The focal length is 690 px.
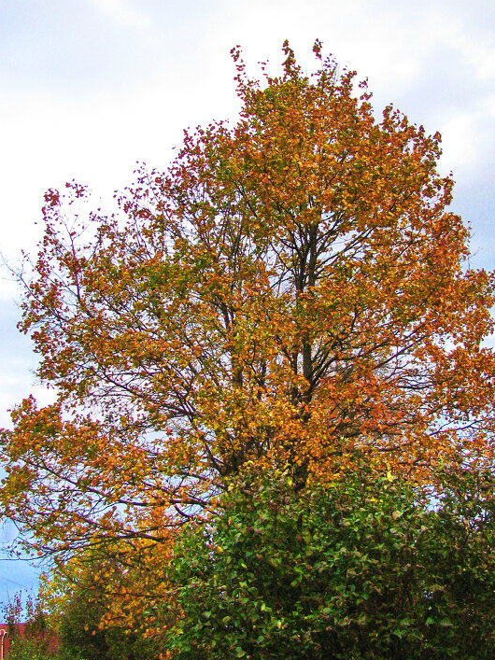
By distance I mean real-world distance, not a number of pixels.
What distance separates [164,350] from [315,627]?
679cm

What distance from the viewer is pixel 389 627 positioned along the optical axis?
24.3 ft

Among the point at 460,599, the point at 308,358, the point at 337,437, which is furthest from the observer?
the point at 308,358

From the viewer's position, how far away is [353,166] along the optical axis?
1400cm

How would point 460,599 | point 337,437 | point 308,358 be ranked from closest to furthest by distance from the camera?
point 460,599 → point 337,437 → point 308,358

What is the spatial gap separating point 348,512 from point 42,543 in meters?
6.32

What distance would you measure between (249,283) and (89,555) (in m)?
6.10

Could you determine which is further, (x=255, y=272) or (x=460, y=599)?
(x=255, y=272)

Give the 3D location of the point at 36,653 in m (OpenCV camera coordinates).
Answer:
(-7.82, 12.02, 25.34)

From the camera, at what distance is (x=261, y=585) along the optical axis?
27.3 feet

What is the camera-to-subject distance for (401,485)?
8.77 meters

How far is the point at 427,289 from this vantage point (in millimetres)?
12816

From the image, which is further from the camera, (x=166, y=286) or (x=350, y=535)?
(x=166, y=286)

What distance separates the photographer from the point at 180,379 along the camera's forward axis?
13702 millimetres

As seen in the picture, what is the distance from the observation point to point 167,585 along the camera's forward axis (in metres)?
12.0

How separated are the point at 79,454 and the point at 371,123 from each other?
941 centimetres

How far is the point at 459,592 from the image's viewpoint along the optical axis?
787cm

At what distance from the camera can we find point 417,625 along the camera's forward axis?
300 inches

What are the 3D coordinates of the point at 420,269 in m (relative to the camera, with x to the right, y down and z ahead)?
(3.43, -1.20, 13.64)

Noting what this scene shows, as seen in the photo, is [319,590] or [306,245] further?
[306,245]

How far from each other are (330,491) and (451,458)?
6.12 ft

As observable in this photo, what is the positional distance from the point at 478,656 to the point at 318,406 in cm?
512

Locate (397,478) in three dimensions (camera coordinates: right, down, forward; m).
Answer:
(1.95, 1.94, 8.95)
